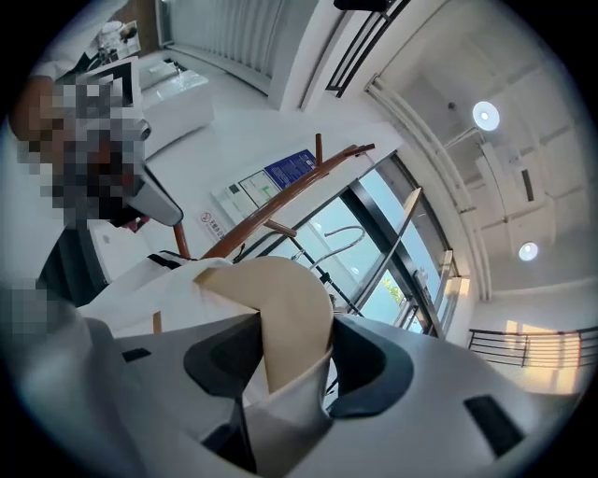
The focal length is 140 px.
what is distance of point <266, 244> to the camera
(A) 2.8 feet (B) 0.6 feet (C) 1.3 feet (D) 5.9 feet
(A) 2.8 feet
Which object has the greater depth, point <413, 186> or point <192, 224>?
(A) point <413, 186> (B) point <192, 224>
(A) point <413, 186>
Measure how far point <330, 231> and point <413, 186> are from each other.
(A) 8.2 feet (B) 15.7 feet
(A) 8.2 feet
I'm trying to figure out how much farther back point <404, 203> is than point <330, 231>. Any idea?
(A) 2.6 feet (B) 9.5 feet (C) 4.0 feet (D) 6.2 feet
(A) 2.6 feet
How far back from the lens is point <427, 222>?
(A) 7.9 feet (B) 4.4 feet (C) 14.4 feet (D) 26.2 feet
(A) 7.9 feet
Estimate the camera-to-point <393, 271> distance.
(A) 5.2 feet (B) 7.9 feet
(A) 5.2 feet
